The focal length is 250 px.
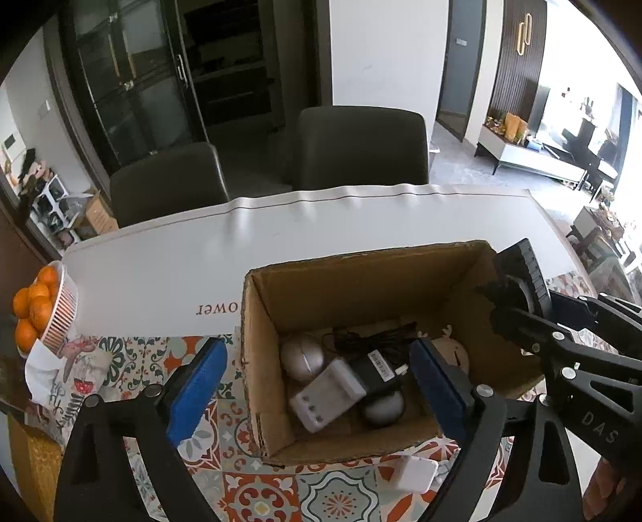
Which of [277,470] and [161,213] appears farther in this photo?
[161,213]

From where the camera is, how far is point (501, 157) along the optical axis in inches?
65.44

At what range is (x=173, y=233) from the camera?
1.492ft

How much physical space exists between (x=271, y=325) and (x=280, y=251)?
17.4 cm

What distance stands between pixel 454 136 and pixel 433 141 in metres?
0.505

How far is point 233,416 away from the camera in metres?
0.260

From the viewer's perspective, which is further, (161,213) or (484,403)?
(161,213)

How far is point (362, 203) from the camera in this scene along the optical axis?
47.2 centimetres

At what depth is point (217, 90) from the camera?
2.184 m

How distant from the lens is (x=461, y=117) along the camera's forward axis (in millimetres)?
2602

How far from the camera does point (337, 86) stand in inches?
37.33

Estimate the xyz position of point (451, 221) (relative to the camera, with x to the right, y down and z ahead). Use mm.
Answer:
(268, -104, 438)

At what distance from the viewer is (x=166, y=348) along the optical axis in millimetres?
314

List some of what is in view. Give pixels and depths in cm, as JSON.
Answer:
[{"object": "black power adapter", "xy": [377, 370], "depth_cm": 23.9}, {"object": "open cardboard box", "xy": [361, 257], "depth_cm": 20.2}, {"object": "white square charger", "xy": [415, 474], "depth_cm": 18.7}, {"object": "pale grey adapter", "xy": [327, 394], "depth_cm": 22.5}]

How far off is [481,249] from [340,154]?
500mm

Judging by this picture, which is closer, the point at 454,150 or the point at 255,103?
the point at 454,150

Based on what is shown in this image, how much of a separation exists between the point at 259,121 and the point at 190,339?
302.6cm

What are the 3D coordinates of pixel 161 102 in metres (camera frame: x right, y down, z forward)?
(-0.873, -0.954, 0.920)
